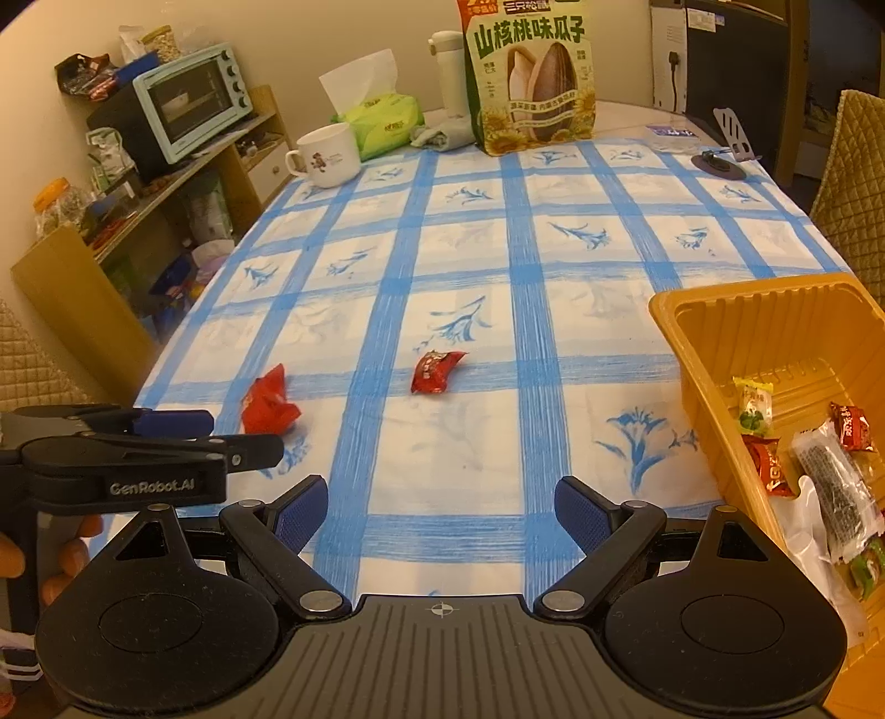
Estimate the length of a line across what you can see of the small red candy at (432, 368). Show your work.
Real span ≈ 2.2 cm
Edges: (418, 361), (448, 378)
Span in pixels = √((448 - 418)² + (378 - 361)²) = 34 px
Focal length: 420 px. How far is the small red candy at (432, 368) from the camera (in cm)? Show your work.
Depth = focal length × real span / span in pixels = 420 × 2.2 / 34 = 27.2 cm
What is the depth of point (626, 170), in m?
0.446
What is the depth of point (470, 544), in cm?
20.8
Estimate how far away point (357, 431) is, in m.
0.268
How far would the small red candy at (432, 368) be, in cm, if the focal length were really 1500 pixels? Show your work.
Depth = focal length × real span / span in pixels = 1500 × 2.2 / 34 = 97.1 cm
